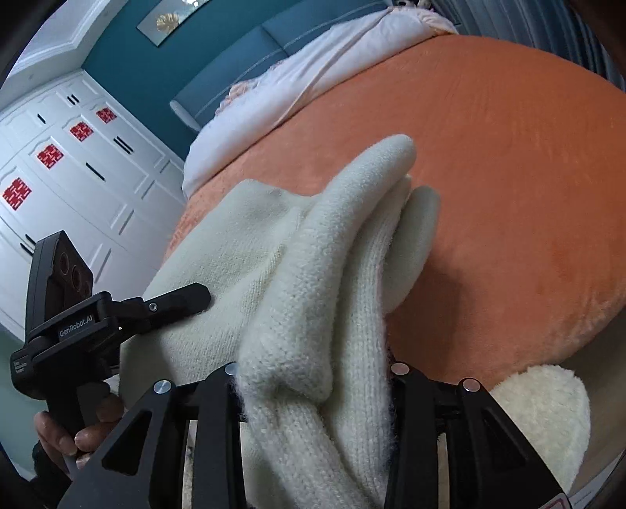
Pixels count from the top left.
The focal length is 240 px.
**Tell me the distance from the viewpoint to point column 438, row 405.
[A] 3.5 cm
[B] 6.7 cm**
B

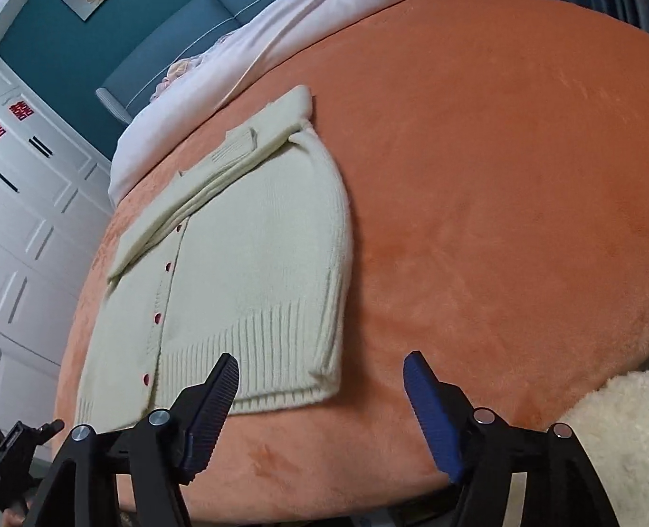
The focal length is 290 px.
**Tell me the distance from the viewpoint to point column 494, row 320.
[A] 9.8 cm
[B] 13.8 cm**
B

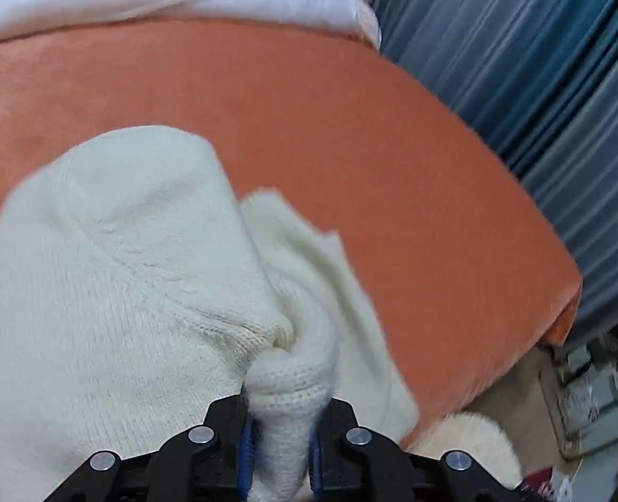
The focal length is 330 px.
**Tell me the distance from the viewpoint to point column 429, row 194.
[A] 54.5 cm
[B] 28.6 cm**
A

